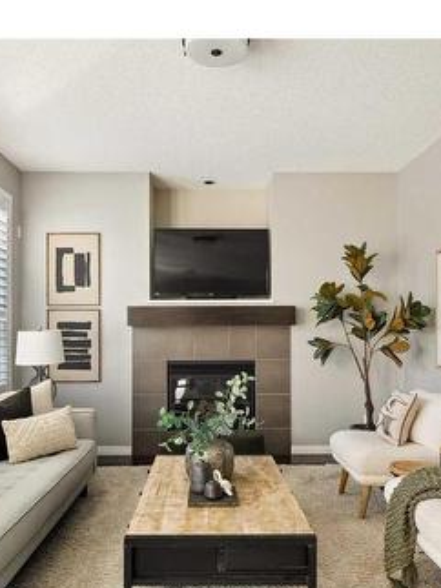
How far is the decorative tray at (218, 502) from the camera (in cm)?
242.4
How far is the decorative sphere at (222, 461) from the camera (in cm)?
267.6
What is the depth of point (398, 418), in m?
3.535
